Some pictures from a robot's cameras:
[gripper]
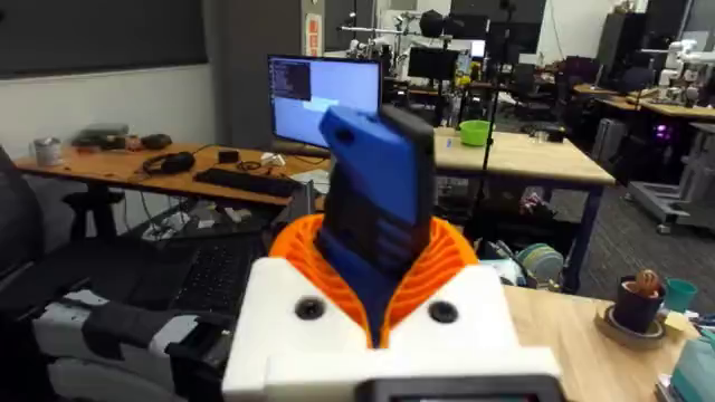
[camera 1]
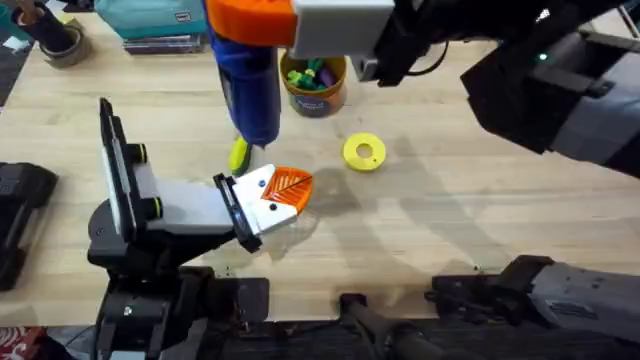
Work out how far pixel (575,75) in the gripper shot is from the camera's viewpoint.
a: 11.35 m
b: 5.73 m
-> b
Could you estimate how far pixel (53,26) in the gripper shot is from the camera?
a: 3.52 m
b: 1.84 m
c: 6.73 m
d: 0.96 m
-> b
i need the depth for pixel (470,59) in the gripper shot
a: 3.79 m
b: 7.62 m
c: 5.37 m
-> c
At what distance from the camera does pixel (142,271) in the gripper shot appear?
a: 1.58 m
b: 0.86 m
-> b
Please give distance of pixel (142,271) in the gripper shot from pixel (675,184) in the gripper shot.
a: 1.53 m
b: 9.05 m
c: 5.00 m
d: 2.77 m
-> c
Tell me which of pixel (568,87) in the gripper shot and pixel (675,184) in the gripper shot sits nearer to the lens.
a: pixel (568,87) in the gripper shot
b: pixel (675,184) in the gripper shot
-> b
